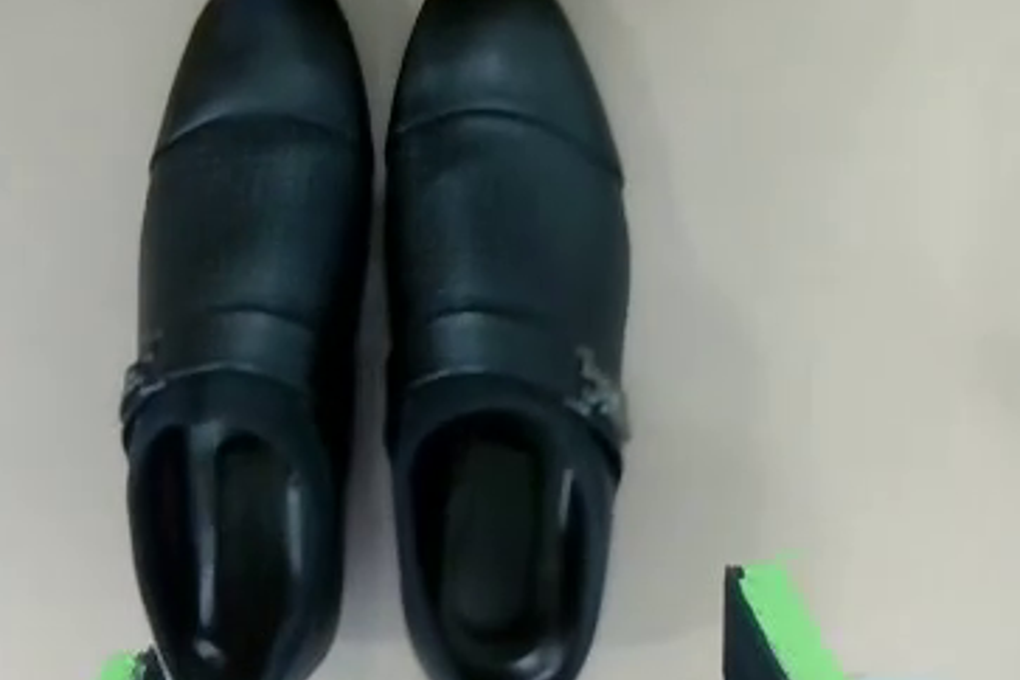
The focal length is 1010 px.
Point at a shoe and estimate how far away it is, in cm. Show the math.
Position in the image: (504, 220)
Edge pixels: (391, 341), (622, 341)
Apparent size = 622 - 391 = 231 px
Physical size ≈ 8.2 cm
Distance = focal length * physical size / apparent size = 1010 * 8.2 / 231 = 35.9 cm
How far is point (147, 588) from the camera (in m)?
0.334
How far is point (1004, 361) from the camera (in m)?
0.380
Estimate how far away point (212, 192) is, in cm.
34.5
